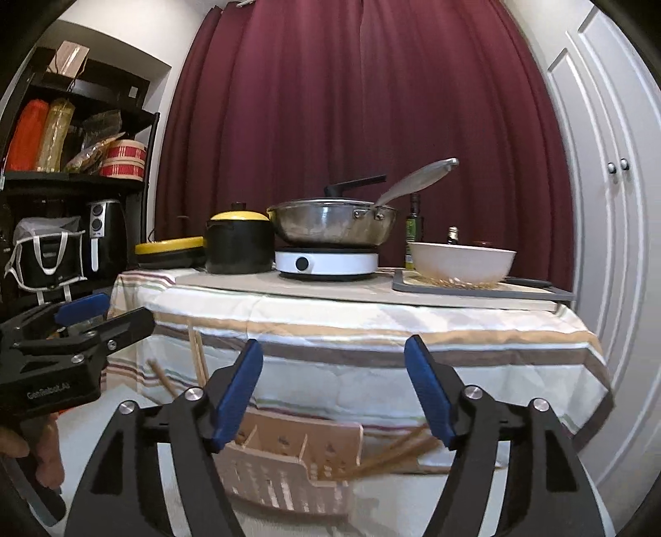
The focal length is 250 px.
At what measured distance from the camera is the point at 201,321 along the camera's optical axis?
0.457 m

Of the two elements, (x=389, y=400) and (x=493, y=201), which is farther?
(x=493, y=201)

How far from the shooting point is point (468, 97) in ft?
2.224

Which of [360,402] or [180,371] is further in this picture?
[180,371]

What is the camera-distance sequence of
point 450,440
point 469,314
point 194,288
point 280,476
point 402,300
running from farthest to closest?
1. point 194,288
2. point 402,300
3. point 469,314
4. point 280,476
5. point 450,440

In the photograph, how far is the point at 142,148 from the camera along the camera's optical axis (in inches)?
30.00

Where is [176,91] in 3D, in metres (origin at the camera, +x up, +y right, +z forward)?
(0.989, -0.830, 0.863)

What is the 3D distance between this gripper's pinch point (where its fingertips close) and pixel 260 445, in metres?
0.233

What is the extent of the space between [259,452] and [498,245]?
3.016ft

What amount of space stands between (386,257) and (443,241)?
0.212m

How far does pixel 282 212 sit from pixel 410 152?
22.49 inches

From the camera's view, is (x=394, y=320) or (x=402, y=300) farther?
(x=402, y=300)

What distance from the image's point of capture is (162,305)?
19.46 inches

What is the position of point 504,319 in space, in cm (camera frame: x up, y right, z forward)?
(-6.8, 27.9, 34.1)

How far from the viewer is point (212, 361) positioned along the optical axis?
0.463m

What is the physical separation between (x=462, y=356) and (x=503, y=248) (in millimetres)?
634

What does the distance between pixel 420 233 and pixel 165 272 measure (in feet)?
2.541

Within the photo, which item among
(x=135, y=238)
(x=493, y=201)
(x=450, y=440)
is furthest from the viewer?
(x=135, y=238)

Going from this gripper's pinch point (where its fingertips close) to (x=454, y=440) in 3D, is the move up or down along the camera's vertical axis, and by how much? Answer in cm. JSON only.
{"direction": "down", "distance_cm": 1.9}

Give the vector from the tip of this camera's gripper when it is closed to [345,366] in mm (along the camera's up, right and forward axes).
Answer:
(-103, 19, 256)

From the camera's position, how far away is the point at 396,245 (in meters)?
0.856

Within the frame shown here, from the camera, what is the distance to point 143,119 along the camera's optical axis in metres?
0.733

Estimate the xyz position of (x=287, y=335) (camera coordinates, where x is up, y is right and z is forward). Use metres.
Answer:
(-0.094, -0.076, 0.410)

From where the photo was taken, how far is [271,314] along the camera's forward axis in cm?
44.3

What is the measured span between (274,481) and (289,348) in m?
0.230

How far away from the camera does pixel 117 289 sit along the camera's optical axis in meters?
0.605

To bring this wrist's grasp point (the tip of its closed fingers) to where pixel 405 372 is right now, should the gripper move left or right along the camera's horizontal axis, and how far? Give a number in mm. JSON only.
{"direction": "right", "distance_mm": 111}
